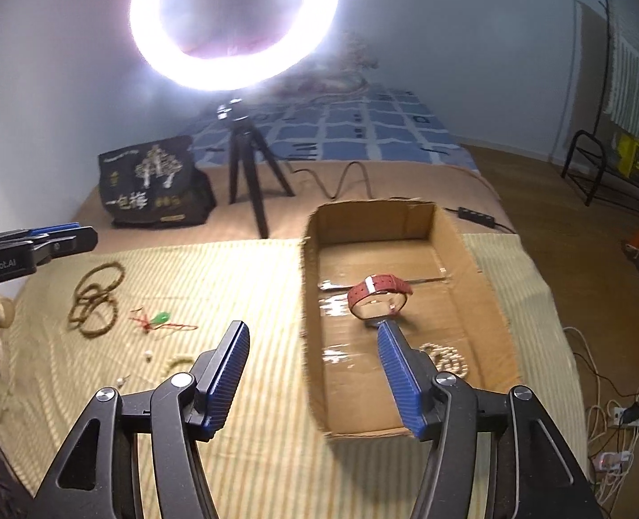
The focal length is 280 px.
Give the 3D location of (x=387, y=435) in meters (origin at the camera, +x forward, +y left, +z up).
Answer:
(0.152, -0.046, -0.118)

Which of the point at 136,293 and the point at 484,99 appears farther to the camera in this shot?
the point at 484,99

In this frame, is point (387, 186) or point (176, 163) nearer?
point (176, 163)

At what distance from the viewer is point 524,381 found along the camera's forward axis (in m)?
0.213

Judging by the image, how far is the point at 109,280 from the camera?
0.349 m

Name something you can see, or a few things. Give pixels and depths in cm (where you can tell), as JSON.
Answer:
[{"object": "red-strap watch", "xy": [380, 295]}, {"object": "black tripod", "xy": [250, 171], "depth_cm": 37.2}, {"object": "cardboard box", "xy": [489, 289], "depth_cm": 22.9}, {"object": "black printed bag", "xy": [154, 181], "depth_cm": 39.6}, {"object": "pendant", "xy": [161, 318], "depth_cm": 29.8}, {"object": "pale bead bracelet", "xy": [449, 358]}]

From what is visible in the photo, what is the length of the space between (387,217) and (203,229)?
0.957 feet

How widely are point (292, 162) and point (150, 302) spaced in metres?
0.412

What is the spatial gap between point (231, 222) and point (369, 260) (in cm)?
23.6

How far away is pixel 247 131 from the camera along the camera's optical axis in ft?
1.143

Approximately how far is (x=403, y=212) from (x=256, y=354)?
249mm

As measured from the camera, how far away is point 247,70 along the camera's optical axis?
11.03 inches

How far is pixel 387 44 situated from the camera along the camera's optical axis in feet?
3.701

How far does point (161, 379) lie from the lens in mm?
241

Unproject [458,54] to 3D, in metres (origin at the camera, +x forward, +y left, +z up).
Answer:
(1.083, -0.797, 1.154)

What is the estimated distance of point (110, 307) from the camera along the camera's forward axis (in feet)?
1.017

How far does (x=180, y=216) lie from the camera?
423 millimetres
